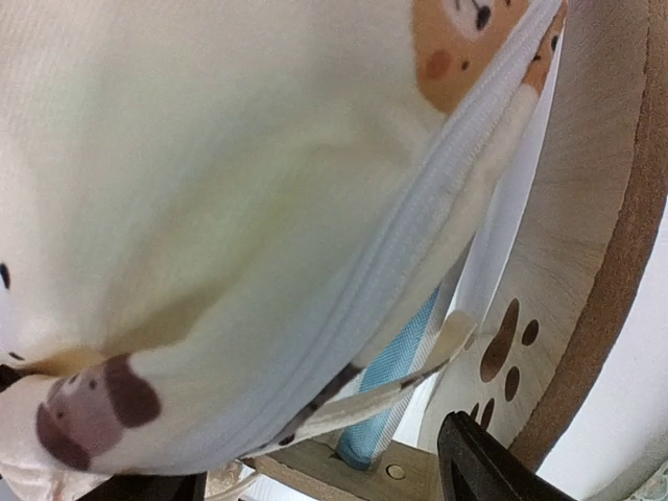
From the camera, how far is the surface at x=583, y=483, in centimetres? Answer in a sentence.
The depth of the surface at x=583, y=483 is 20 cm.
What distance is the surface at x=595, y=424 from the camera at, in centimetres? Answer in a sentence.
The surface at x=595, y=424 appears at a camera distance of 19 cm.
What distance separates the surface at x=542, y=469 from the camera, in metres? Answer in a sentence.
The surface at x=542, y=469 lies at roughly 0.21 m from the camera.
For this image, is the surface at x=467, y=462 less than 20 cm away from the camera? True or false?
true
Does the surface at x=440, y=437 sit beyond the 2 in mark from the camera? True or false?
true
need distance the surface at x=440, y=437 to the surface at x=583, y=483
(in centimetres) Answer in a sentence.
Measured in 3D, the distance from the surface at x=440, y=437 to the surface at x=583, y=483 is 24 cm.
